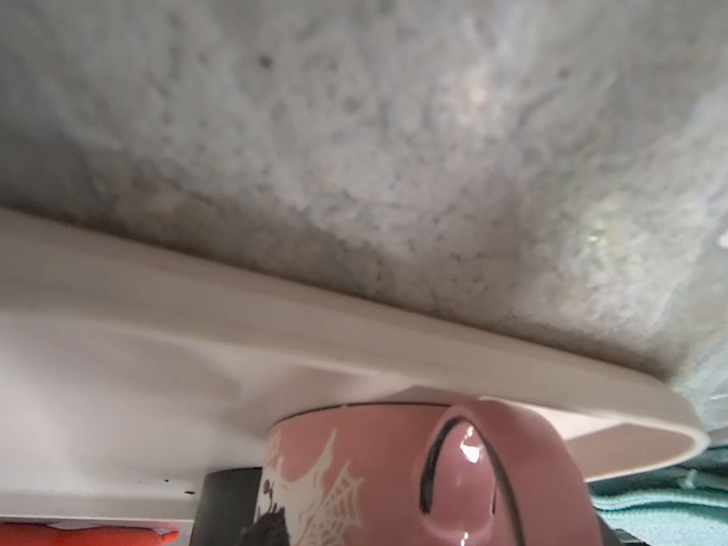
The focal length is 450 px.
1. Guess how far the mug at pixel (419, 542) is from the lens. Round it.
9 cm
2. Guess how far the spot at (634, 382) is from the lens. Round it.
8 cm
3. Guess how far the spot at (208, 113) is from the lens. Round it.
5 cm
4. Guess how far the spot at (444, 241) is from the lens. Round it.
6 cm
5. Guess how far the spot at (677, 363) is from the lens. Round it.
10 cm
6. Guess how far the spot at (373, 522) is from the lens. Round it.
9 cm
